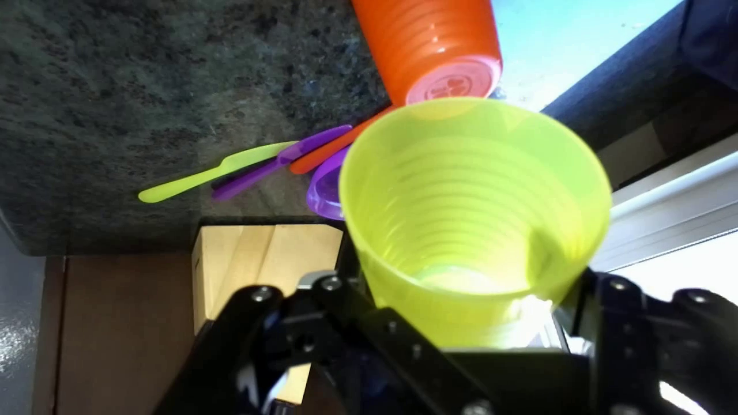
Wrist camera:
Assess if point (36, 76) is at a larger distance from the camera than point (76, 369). No.
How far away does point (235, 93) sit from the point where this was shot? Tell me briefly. The range from the camera to point (235, 93) is 31.3 centimetres.
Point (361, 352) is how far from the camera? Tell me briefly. Measured from the camera, point (361, 352) is 9.3 centimetres away.
